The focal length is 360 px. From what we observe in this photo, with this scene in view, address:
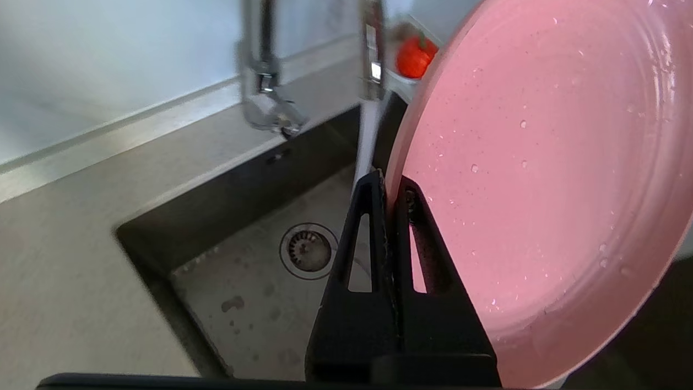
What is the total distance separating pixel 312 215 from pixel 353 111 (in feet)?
0.766

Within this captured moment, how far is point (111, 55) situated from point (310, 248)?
0.448 meters

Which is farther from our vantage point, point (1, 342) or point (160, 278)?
point (160, 278)

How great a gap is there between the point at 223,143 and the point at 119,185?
0.149 metres

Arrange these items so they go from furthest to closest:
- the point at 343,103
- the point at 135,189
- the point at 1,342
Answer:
1. the point at 343,103
2. the point at 135,189
3. the point at 1,342

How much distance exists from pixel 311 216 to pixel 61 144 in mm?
427

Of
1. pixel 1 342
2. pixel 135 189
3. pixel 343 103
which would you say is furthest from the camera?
pixel 343 103

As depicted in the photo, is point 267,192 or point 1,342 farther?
point 267,192

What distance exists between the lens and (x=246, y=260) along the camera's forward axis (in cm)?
67.9

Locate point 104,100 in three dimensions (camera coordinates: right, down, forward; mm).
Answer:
(-301, -117, 445)

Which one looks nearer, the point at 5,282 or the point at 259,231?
the point at 5,282

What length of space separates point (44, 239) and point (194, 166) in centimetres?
19.1

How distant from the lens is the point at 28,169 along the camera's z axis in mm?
433

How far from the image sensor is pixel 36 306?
0.384m

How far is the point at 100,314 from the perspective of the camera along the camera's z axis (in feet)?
1.298

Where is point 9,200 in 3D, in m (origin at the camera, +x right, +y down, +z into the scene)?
(-0.411, 0.007, 0.436)

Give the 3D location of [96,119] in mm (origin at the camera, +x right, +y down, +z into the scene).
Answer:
(-316, -95, 454)

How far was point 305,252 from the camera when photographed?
70.7 cm

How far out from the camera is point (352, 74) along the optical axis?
2.202 feet

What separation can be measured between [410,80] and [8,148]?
0.602 meters

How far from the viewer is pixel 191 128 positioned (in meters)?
0.540

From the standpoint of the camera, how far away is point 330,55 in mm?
657

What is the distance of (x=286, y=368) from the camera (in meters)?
0.598
